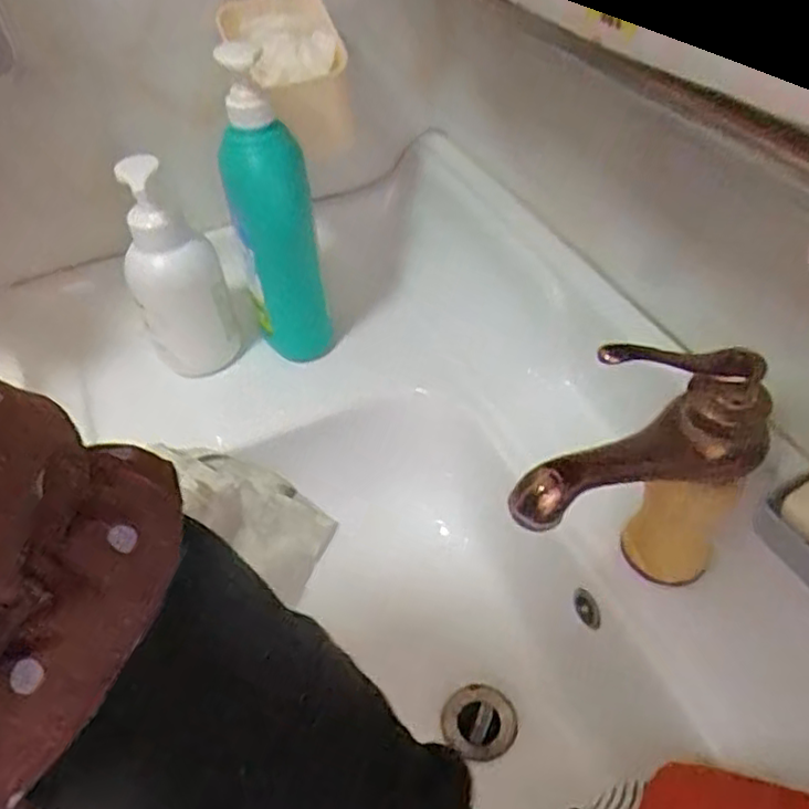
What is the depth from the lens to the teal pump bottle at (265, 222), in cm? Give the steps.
Edge pixels: (234, 42), (305, 362)
Actual size across the line of sight ≈ 28.5 cm
Size in pixels = √((305 - 234)² + (362 - 42)²) = 328 px
Focal length ≈ 730 px
Depth = focal length · actual size / size in pixels = 730 · 28.5 / 328 = 63.4 cm
